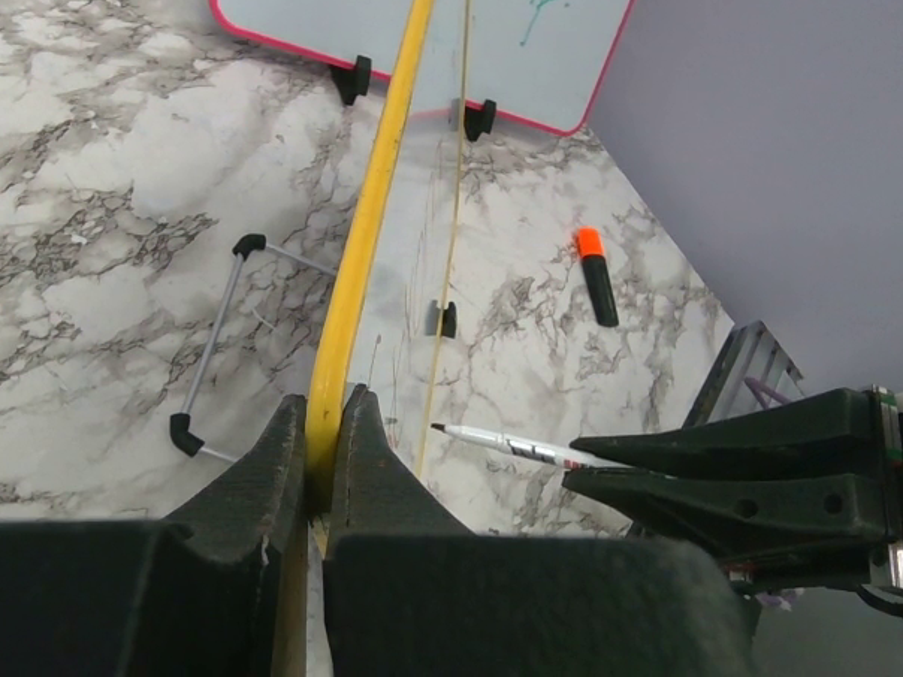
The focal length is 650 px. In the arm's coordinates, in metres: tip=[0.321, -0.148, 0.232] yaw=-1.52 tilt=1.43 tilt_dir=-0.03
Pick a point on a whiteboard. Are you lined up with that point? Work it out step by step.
Whiteboard: pixel (323, 8)
Where the gripper would land if lowered vertically: (112, 566)
Gap right in the picture ~ 0.070 m
Gap up in the picture ~ 0.415 m
Picture right, in the arm's axes = (cos(yaw), sin(yaw)) = (cos(-1.52), sin(-1.52)) = (0.051, -0.999)
Picture up, in the arm's axes = (-sin(yaw), cos(yaw)) = (0.999, 0.051)
Move = gap right * picture right + gap up * picture up = 0.070 * (0.051, -0.999) + 0.415 * (0.999, 0.051) = (0.418, -0.049) m
Goal = tip + move = (0.321, -0.148) + (0.418, -0.049) = (0.739, -0.197) m
Length of the move = sqrt(0.418**2 + (-0.049)**2) = 0.421 m
Lined up (within 0.02 m)? 0.421 >= 0.02, so no
